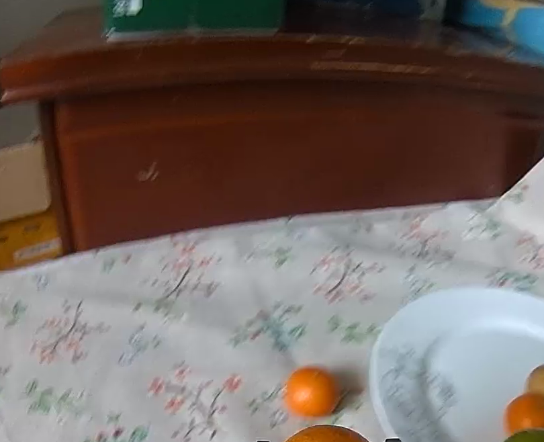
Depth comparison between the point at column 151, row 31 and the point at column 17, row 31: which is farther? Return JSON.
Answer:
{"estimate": "point at column 17, row 31"}
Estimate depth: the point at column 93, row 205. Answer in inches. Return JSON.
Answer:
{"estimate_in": 14.0}
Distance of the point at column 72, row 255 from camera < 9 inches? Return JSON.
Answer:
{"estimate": false}
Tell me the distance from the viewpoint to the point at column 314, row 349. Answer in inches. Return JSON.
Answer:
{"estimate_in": 12.1}
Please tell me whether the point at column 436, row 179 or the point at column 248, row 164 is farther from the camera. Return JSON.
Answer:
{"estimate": "point at column 436, row 179"}
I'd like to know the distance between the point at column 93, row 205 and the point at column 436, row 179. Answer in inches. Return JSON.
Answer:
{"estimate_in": 11.5}
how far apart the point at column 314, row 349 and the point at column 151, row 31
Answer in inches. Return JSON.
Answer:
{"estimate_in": 9.1}
